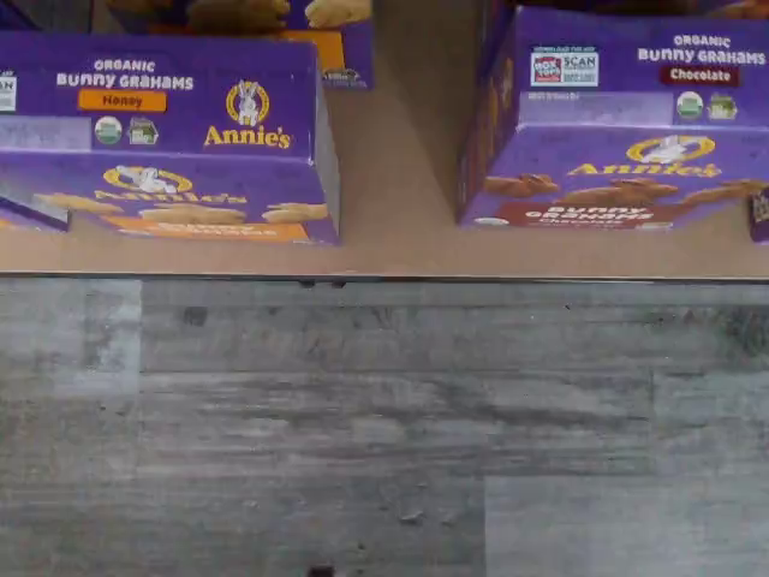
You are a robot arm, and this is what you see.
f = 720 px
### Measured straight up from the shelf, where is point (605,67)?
~20.4 cm.

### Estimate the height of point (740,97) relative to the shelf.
~20.4 cm.

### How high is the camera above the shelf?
~46.3 cm.

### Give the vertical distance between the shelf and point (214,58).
~20.2 cm.

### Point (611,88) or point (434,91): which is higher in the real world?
Point (611,88).

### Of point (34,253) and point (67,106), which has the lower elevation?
Point (34,253).

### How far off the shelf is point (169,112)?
~20.2 cm.

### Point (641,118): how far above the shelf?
~20.3 cm.

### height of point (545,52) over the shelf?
~20.3 cm.

